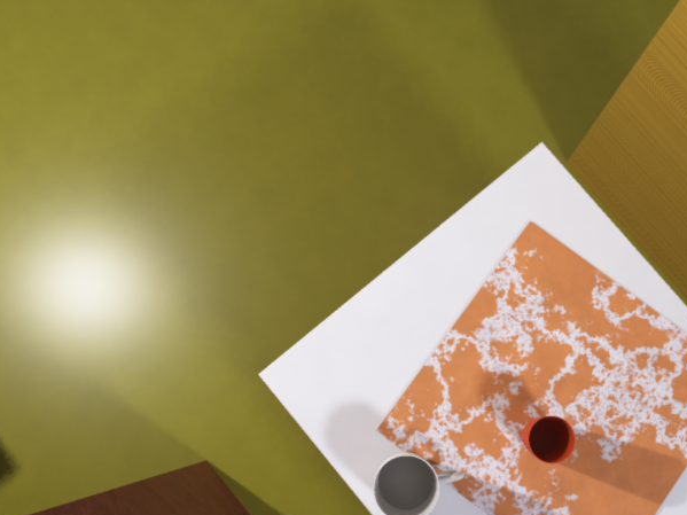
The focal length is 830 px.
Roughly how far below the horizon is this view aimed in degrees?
79
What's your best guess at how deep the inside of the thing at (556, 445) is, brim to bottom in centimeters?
8.4
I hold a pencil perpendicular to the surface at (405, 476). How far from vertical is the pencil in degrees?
0
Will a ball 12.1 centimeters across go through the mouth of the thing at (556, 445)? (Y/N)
N
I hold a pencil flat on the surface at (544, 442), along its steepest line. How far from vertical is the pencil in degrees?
90
